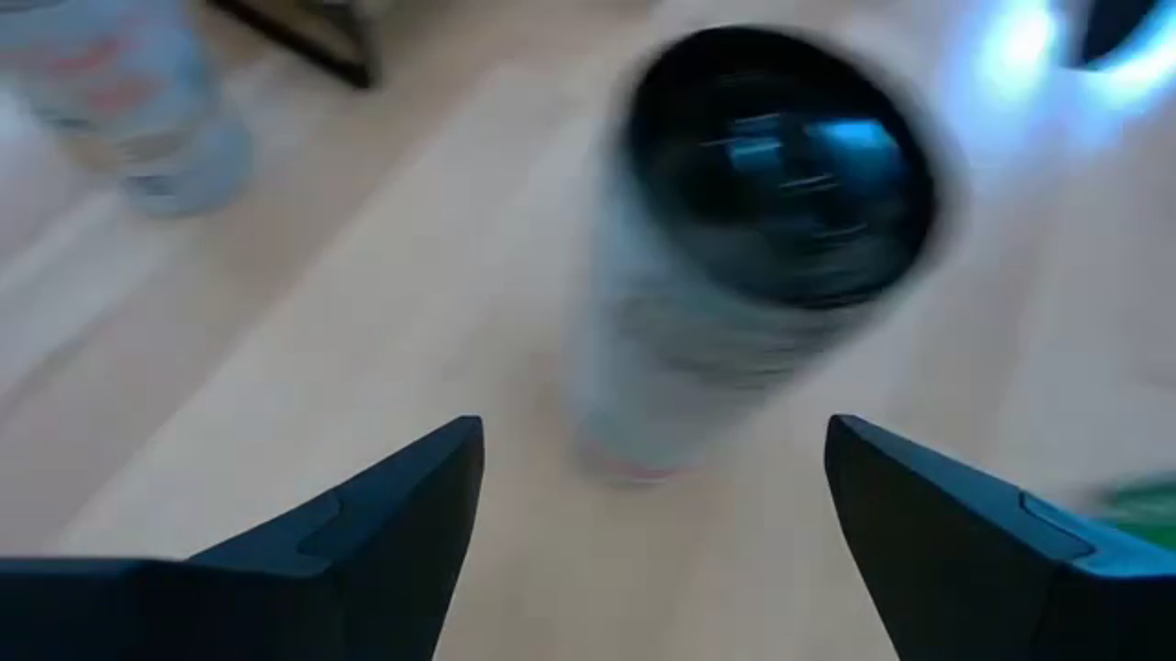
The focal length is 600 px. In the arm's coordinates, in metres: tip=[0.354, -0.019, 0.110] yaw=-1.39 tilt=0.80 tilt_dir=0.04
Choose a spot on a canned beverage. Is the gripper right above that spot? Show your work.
Canned beverage: pixel (103, 56)
Spot straight below the gripper: (577, 528)
Offset right in the image ≈ -0.155 m
Offset up in the image ≈ 0.126 m
Image right, in the arm's axes = (cos(yaw), sin(yaw)) = (cos(-1.39), sin(-1.39)) = (0.180, -0.984)
Image up, in the arm's axes = (-sin(yaw), cos(yaw)) = (0.984, 0.180)
Move = offset right × image right + offset up × image up = -0.155 × (0.180, -0.984) + 0.126 × (0.984, 0.180) = (0.096, 0.175) m
Target = tip + move = (0.354, -0.019) + (0.096, 0.175) = (0.450, 0.156) m
Length of the move = √(0.096² + 0.175²) = 0.200 m
Lined up (within 0.02 m)? 0.200 ≥ 0.02, so no
